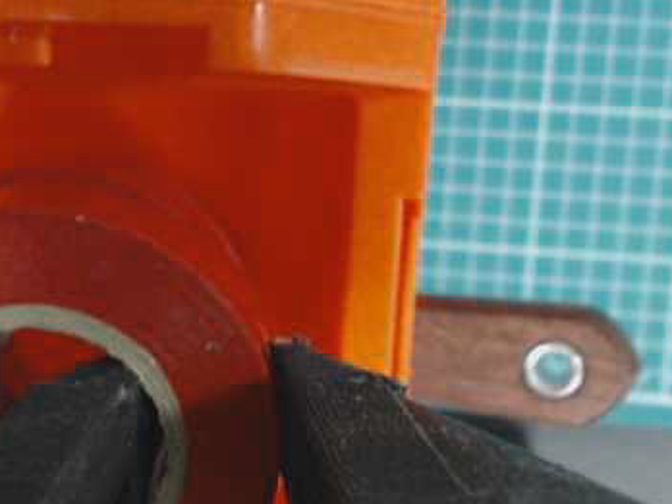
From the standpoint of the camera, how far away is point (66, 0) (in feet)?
0.49

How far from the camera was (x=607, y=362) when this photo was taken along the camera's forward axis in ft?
0.86

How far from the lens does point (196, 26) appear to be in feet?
0.49

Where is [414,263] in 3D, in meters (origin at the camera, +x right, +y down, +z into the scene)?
(0.012, 0.002, 0.197)

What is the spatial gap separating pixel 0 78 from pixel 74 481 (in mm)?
126

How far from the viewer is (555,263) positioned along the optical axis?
0.44 meters

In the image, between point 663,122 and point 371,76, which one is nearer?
point 371,76

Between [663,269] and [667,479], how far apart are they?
0.270ft

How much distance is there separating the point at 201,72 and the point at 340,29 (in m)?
0.02

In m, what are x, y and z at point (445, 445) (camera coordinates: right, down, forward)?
(0.010, 0.018, 0.113)

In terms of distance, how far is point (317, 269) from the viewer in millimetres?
201

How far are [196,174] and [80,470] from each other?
11.3 cm

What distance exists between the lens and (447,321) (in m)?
0.26

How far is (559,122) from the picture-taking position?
43.7 cm

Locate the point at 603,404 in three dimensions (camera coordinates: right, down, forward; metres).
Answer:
(0.057, 0.032, 0.264)

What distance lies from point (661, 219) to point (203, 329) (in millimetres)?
327

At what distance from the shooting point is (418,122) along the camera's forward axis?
0.612ft

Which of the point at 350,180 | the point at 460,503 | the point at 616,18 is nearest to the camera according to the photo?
the point at 460,503

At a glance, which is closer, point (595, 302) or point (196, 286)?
point (196, 286)

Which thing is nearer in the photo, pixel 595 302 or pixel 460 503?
pixel 460 503

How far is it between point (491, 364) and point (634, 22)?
0.21 metres

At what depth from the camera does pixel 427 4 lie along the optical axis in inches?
7.02

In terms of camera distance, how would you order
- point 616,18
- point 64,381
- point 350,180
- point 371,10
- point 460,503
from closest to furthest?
point 460,503
point 64,381
point 371,10
point 350,180
point 616,18
